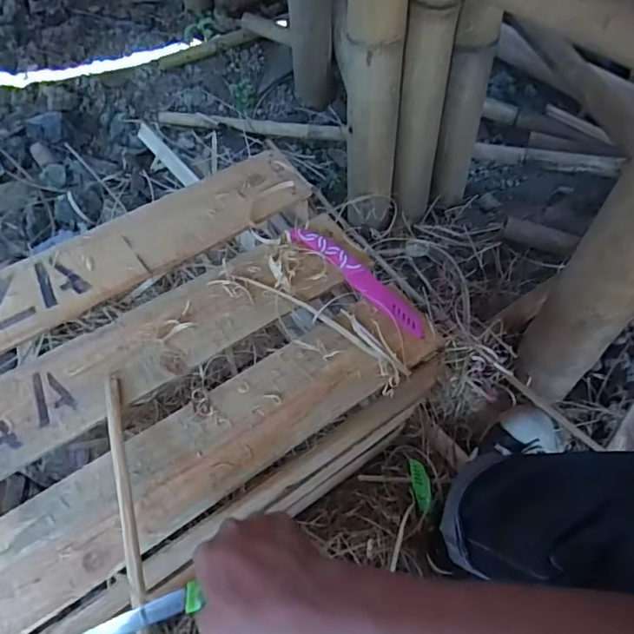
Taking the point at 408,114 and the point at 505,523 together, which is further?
the point at 408,114

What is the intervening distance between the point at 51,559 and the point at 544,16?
0.58 metres

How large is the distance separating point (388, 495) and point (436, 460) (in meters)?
0.09

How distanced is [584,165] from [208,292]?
2.709ft

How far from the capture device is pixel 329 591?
1.165ft

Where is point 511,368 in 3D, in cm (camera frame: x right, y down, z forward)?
(30.2, 8.0, 83.0)

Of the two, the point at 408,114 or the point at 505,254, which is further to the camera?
the point at 505,254

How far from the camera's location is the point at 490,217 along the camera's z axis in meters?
1.11

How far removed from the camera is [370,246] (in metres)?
1.03

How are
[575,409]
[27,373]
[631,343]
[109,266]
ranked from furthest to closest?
[631,343] → [575,409] → [109,266] → [27,373]

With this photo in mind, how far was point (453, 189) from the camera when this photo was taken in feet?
3.61

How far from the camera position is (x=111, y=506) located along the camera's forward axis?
18.01 inches

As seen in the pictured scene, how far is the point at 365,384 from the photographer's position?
0.53 metres

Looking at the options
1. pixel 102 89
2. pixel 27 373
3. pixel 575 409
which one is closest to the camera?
pixel 27 373

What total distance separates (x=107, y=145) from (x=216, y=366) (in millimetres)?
716

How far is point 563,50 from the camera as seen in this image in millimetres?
769

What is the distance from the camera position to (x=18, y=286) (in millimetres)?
562

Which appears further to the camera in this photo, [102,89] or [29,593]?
[102,89]

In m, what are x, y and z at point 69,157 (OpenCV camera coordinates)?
(-0.569, -0.367, 1.232)

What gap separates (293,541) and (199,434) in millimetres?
152

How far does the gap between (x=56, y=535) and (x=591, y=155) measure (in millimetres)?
1077

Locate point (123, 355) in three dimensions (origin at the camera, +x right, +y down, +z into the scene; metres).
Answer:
(-0.191, 0.038, 0.528)

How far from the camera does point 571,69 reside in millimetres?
783
